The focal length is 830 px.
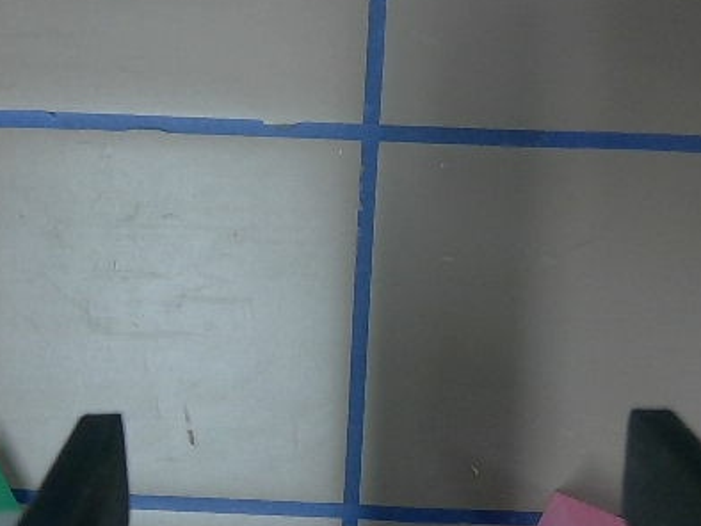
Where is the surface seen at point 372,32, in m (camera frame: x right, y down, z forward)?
(0.013, -0.133, 0.476)

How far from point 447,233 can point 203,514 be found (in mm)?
234

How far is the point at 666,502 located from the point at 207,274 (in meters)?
0.40

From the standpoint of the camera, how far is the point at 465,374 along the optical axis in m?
0.52

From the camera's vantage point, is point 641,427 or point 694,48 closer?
point 641,427

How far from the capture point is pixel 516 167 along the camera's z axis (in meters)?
0.49

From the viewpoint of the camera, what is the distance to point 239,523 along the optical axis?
53.2cm

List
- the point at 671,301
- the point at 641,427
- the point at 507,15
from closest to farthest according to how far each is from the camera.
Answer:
1. the point at 641,427
2. the point at 507,15
3. the point at 671,301

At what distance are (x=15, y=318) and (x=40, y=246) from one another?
4.9 cm

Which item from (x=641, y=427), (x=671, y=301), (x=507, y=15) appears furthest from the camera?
(x=671, y=301)

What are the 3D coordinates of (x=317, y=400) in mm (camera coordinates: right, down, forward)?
(-21, 85, 518)

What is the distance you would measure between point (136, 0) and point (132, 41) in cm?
2.3

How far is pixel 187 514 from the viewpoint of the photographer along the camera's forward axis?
53.0 cm

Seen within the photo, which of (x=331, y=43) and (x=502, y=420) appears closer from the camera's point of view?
(x=331, y=43)

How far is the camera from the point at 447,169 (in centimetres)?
49.2

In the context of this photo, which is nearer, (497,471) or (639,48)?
(639,48)

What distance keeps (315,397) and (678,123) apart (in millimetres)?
270

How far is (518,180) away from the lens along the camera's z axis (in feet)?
1.62

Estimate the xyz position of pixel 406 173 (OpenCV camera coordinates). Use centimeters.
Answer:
(3.3, -5.3, 49.2)

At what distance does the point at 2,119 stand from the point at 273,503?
0.29 meters

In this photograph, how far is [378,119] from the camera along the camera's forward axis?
0.48 meters

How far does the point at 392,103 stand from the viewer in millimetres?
484

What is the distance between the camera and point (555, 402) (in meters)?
0.52
